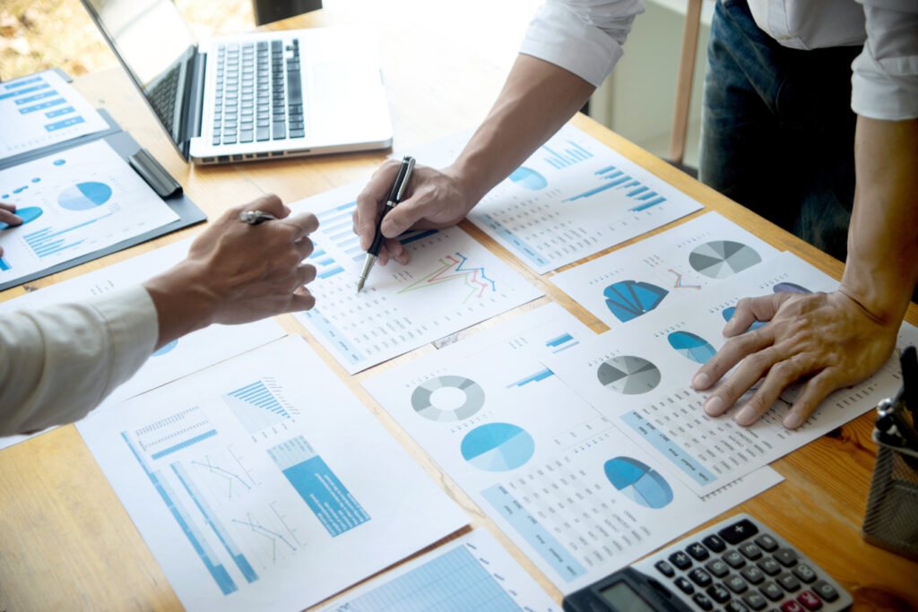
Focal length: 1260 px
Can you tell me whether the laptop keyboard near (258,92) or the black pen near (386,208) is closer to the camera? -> the black pen
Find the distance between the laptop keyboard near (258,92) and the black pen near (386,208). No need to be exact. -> around 30 cm
